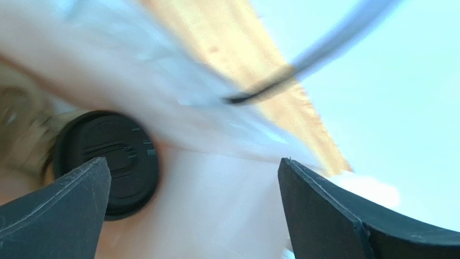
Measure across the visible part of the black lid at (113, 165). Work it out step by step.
Physical span ≈ 8.7 cm
Edges: (66, 125), (151, 197)
Apparent span = √((151 − 66)² + (197 − 125)²) = 111 px
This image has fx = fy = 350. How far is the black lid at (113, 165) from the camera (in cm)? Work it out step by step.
Depth = focal length × physical span ÷ apparent span = 350 × 8.7 ÷ 111 = 27.4 cm
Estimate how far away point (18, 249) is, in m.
0.074
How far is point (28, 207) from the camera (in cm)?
9.1
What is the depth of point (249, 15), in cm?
48.3
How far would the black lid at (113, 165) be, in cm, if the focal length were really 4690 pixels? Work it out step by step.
Depth = focal length × physical span ÷ apparent span = 4690 × 8.7 ÷ 111 = 367.6 cm
